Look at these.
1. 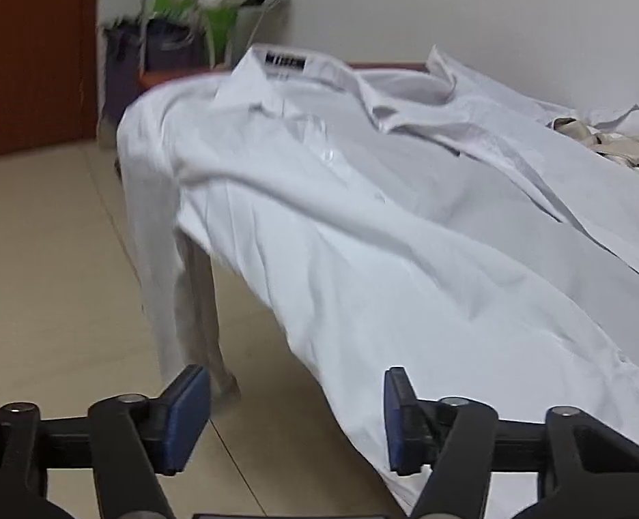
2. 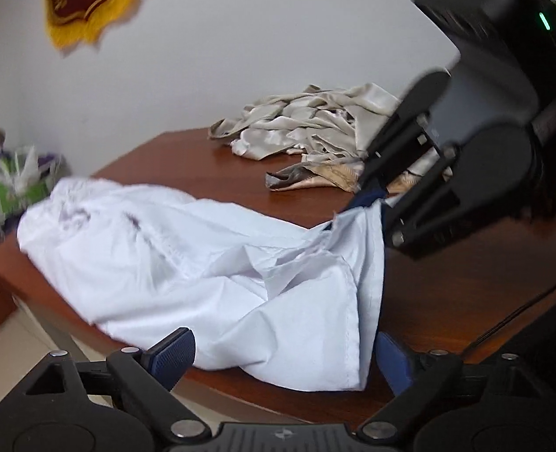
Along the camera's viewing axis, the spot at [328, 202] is forty-four centimetres out.
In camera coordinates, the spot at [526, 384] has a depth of six centimetres.
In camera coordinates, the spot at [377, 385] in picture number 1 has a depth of thirty-four centimetres.
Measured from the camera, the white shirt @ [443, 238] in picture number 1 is forty-two centimetres away.
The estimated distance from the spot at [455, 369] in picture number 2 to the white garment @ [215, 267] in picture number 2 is twenty-three centimetres.
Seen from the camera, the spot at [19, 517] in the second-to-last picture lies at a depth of five centimetres.
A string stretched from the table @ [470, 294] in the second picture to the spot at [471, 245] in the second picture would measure eight centimetres.
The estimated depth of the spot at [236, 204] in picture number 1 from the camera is forty-seven centimetres.
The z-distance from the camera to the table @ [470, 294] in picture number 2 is twenty-six centimetres.
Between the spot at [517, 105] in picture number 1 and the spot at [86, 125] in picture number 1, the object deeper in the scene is the spot at [86, 125] in picture number 1.
